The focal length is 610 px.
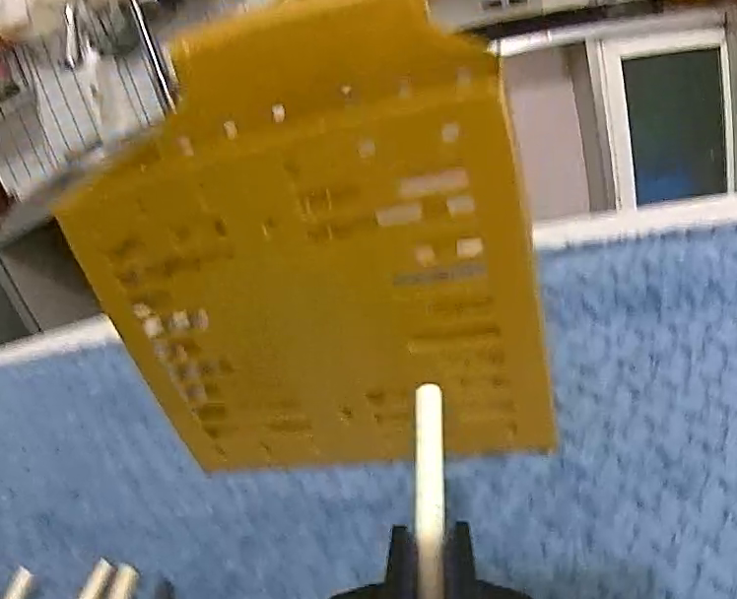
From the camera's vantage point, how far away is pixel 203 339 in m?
0.210

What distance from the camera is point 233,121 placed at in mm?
241

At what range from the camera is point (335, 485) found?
0.224 metres

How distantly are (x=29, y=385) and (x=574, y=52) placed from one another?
1.029 m

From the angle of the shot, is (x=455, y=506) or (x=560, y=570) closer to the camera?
(x=560, y=570)

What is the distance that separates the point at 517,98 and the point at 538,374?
38.99 inches

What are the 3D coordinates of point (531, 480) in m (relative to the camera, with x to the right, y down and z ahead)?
(0.056, 0.062, 0.198)

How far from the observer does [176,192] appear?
178 millimetres

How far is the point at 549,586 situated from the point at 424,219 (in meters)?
0.115

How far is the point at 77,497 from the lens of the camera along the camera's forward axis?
0.260m

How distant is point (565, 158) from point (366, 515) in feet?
3.547

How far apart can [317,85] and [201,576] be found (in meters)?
0.191

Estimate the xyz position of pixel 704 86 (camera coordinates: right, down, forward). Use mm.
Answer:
(657, -454, 1036)

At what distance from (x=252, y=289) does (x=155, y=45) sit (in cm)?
139.9

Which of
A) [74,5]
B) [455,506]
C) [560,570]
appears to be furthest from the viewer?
[74,5]

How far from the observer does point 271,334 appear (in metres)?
0.202

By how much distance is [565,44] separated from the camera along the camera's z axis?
1.021 metres

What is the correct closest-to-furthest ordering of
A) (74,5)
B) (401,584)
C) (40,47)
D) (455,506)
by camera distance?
1. (401,584)
2. (455,506)
3. (74,5)
4. (40,47)

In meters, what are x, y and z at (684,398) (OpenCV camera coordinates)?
(0.120, 0.035, 0.206)

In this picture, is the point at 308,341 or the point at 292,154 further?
the point at 308,341

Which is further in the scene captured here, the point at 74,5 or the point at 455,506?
the point at 74,5

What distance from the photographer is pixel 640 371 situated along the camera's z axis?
22.6 centimetres

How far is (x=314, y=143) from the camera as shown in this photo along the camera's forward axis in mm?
163
